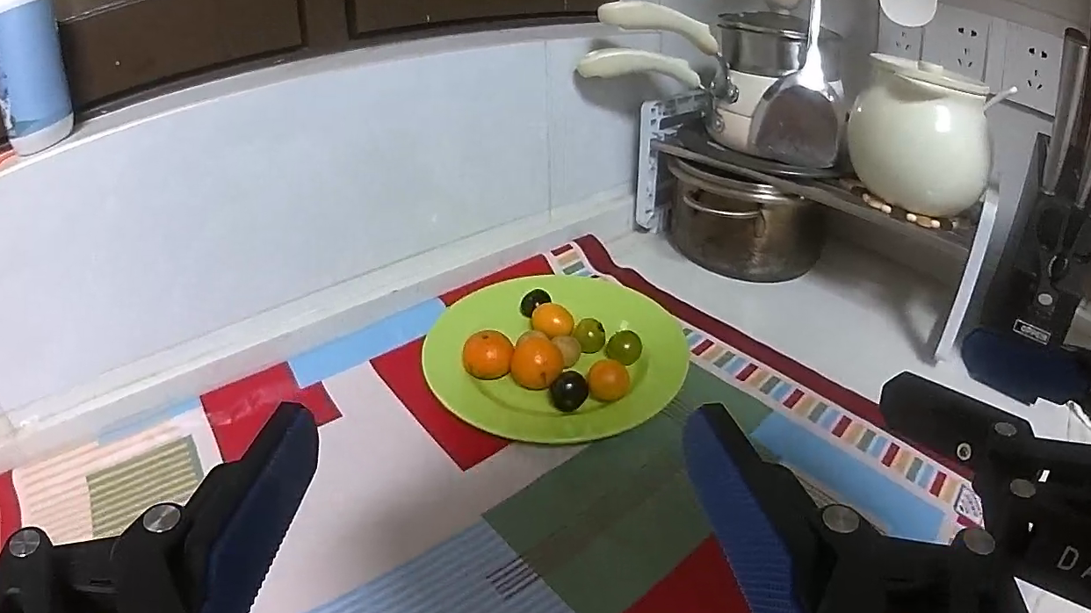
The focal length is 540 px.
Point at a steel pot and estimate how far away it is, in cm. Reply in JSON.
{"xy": [743, 229], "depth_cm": 51.7}
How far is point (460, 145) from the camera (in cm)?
49.3
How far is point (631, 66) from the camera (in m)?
0.51
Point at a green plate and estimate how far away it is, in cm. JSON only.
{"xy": [499, 407], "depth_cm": 39.2}
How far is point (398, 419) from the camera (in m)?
0.40
